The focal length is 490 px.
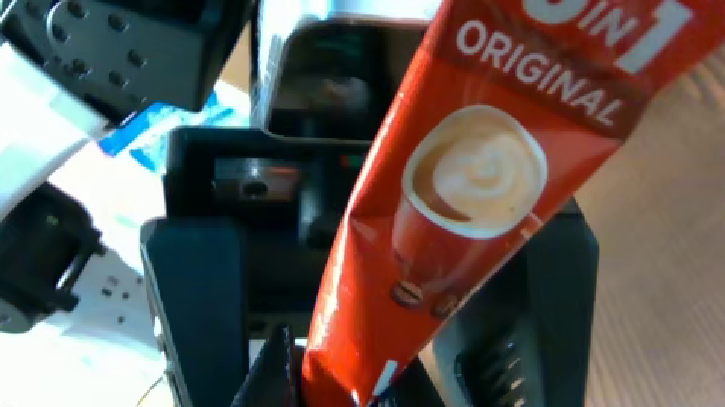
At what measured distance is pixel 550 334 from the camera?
11.6 cm

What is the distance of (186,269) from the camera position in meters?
0.10

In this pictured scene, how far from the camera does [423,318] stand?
0.06m

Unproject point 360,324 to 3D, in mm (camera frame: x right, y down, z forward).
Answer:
(0, 15, 64)

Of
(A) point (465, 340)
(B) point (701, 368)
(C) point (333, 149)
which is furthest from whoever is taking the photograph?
(B) point (701, 368)

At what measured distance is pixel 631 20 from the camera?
0.153 feet

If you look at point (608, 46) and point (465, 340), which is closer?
point (608, 46)

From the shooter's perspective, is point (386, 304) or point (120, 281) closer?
point (386, 304)

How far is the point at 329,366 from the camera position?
70 millimetres

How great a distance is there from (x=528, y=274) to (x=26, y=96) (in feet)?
0.64

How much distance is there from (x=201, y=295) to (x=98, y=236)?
31.8cm

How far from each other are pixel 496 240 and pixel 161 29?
0.457ft

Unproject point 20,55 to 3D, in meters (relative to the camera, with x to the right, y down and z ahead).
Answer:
(-0.128, -0.055, 0.172)

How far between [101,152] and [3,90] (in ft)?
2.88

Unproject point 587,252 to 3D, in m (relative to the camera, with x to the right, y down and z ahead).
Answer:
(0.054, 0.012, 0.123)

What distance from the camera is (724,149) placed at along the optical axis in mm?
359

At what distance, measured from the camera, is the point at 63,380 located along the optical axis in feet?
4.64

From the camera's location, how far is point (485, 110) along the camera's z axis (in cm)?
5.2

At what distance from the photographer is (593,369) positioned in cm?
37.2

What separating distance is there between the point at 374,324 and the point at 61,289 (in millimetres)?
345

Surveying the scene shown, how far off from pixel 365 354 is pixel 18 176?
235 mm

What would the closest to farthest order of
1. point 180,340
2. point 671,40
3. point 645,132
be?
point 671,40 < point 180,340 < point 645,132

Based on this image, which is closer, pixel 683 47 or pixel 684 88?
pixel 683 47
